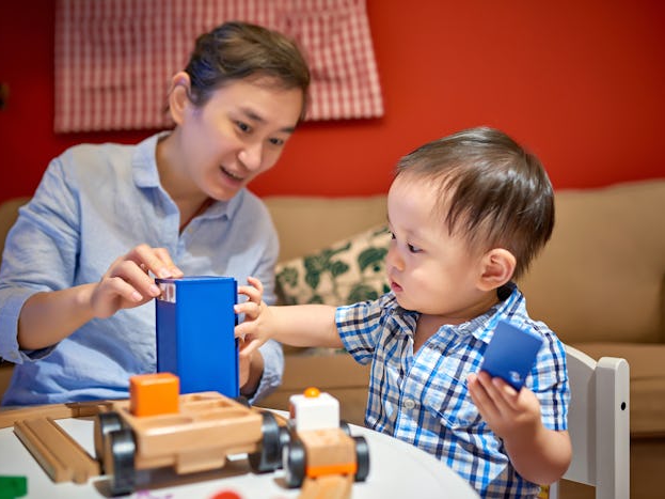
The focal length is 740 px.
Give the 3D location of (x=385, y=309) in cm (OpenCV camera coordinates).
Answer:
(8, 9, 113)

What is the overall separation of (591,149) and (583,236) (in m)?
0.57

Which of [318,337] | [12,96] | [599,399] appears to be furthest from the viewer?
[12,96]

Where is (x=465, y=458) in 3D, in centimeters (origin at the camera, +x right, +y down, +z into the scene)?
(17, 27, 96)

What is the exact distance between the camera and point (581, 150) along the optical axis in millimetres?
2857

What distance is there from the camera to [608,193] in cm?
256

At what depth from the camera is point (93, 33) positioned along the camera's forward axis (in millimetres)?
2813

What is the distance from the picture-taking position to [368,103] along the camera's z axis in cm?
282

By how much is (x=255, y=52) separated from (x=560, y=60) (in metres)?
1.78

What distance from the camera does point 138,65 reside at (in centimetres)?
282

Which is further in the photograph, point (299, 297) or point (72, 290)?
point (299, 297)

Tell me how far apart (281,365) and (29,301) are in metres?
0.48

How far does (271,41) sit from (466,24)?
1567mm

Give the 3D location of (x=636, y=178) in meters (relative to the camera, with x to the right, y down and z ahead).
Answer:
(1.20, -0.28, 2.89)

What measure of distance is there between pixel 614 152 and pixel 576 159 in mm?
155

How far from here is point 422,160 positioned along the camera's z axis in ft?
3.39

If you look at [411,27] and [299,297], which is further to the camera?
[411,27]

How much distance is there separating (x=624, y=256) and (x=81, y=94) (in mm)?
2049

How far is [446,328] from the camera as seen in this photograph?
3.33 ft

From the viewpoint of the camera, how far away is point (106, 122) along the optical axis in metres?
2.79

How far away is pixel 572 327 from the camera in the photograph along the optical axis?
2.38 meters

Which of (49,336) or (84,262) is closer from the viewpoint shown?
(49,336)

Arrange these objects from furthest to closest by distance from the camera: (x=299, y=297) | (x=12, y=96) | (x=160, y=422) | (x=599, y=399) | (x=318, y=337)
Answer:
(x=12, y=96)
(x=299, y=297)
(x=318, y=337)
(x=599, y=399)
(x=160, y=422)
